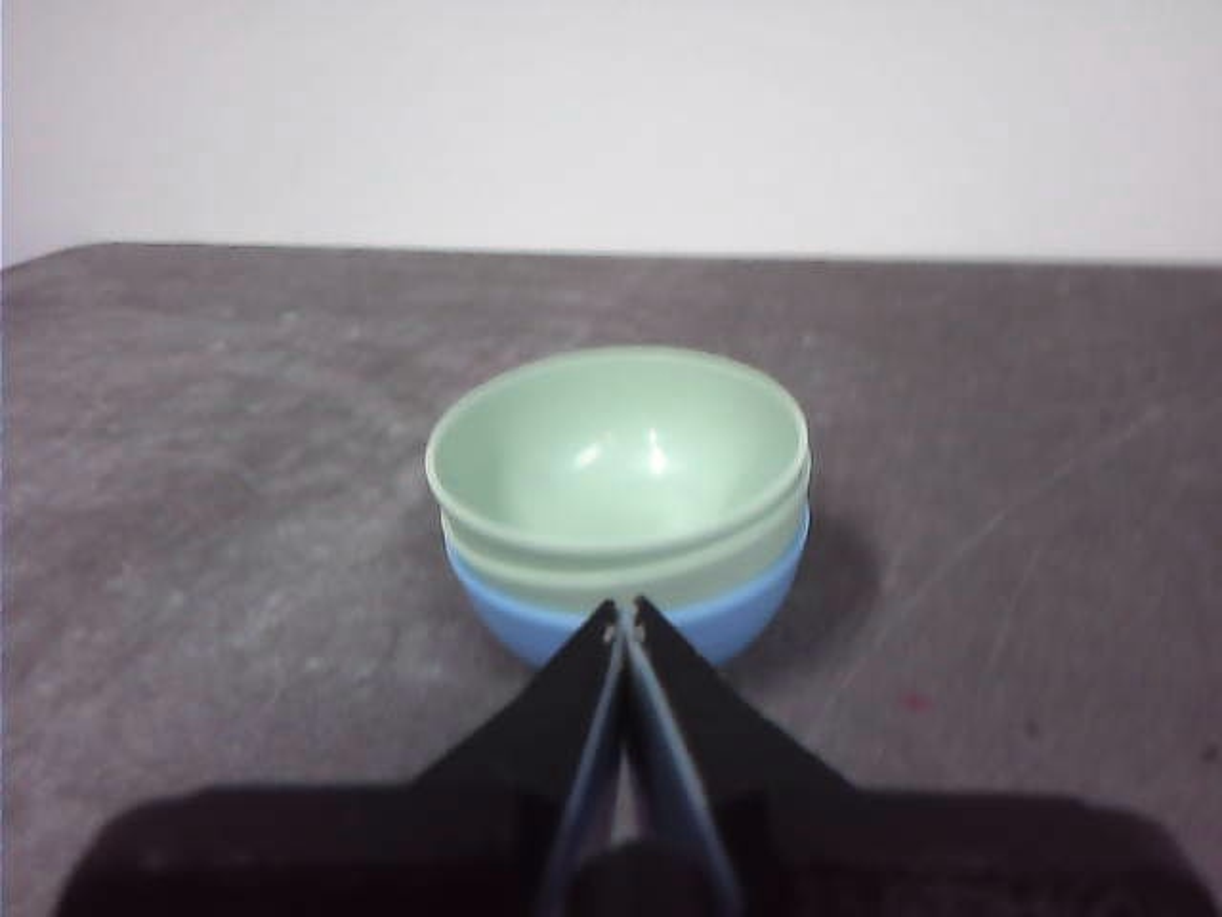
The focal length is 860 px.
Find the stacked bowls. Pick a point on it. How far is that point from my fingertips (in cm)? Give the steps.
Where the fingertips would meet: at (625, 621), depth ≈ 13.4 cm
Stacked bowls: at (619, 491), depth ≈ 40.9 cm
Ahead = object depth - fingertip depth = 40.9 - 13.4 = 27.5 cm
Right of the fingertips ≈ -0.3 cm
Down from the fingertips ≈ -0.9 cm
Straight-line distance = sqrt(ahead^2 + right^2 + down^2) = sqrt(27.5^2 + (-0.3)^2 + (-0.9)^2) = 27.5 cm
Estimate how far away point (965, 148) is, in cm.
68.4
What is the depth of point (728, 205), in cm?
76.2
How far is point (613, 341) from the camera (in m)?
0.623
